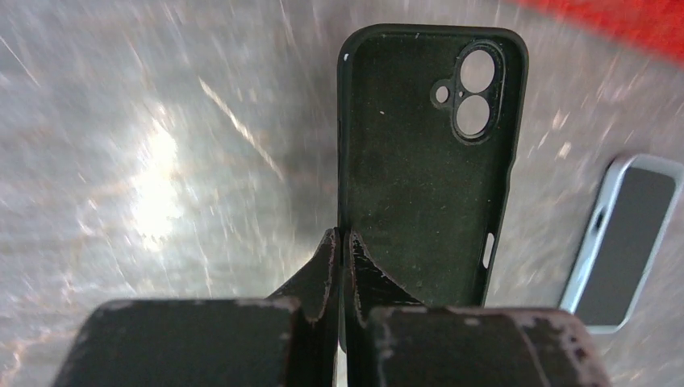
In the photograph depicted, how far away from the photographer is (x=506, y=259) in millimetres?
270

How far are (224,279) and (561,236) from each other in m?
0.26

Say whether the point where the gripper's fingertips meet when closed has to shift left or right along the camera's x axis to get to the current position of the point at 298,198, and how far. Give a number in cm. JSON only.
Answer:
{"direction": "left", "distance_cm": 2.9}

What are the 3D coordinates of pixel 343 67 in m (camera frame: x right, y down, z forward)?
(-0.002, -0.049, 0.135)

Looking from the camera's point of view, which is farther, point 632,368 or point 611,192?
point 632,368

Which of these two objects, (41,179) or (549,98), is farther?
(549,98)

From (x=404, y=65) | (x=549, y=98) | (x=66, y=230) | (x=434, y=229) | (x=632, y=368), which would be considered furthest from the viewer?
(x=632, y=368)

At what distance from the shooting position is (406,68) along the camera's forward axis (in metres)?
0.14

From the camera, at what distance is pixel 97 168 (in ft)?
0.59

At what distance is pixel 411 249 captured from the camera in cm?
16.1

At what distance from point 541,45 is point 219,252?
24.9 centimetres

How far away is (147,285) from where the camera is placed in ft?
0.67

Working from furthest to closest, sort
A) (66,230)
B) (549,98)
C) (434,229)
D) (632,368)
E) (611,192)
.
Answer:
(632,368), (611,192), (549,98), (66,230), (434,229)

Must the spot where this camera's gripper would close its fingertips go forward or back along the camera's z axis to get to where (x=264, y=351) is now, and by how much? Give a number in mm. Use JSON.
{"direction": "back", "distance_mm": 119}

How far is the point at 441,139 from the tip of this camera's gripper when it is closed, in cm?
6.0

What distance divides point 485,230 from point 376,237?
0.05 metres

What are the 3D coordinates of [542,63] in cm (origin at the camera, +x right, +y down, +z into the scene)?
(13.3, -9.0, 23.6)

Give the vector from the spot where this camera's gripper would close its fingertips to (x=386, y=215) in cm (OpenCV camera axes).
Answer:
(1.9, -0.9, 0.5)

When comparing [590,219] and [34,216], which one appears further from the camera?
[590,219]

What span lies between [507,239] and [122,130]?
0.26 metres

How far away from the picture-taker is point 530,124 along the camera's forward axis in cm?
24.5

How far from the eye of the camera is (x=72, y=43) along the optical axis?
16.6 cm

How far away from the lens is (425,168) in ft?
0.50

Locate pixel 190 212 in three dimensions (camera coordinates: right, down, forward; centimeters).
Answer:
(-9.0, 1.0, 20.0)

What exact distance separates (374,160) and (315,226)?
89mm

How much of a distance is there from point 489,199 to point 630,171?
0.625 ft

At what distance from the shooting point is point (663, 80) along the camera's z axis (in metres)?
0.27
